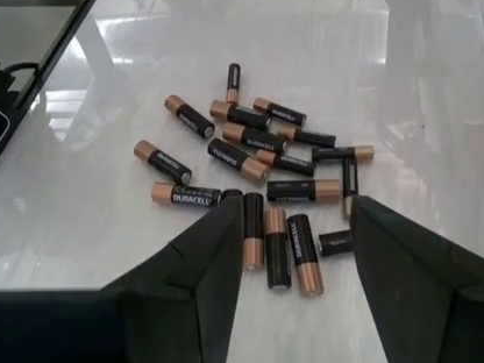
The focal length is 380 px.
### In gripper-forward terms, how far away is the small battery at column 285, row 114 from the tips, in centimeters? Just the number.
18

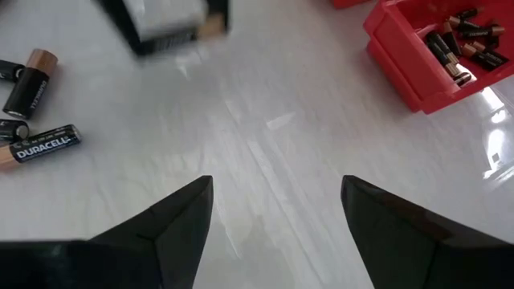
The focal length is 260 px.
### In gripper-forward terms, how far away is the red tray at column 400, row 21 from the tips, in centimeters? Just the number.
13

